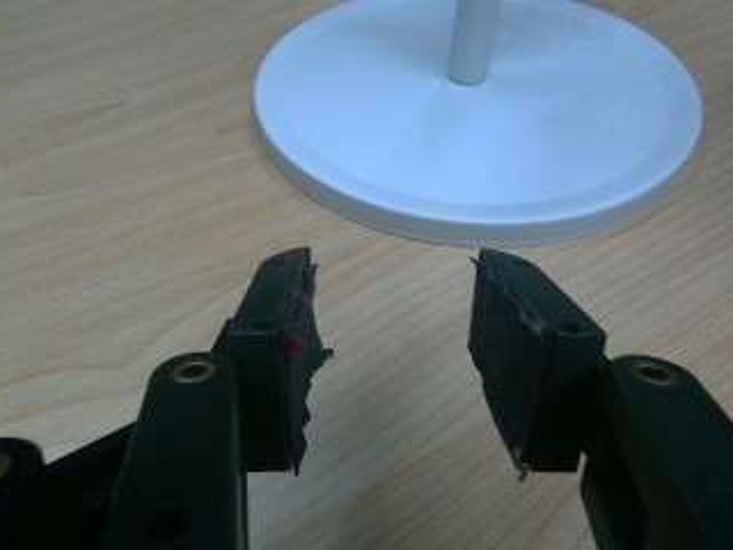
depth of pixel column 44, row 53
In cm, please. Leave out the unit.
29.5
How far does pixel column 319, row 90 lie from the point of view of this shot? In cm, please. Leave out the unit.
24.0
Relative to pixel column 608, row 271, how far back does pixel column 498, row 30 sit? In cm, please. Leave out the unit.
9.2
What distance separates pixel column 495, row 237 from the camera? In cm, please. Leave out the unit.
18.7
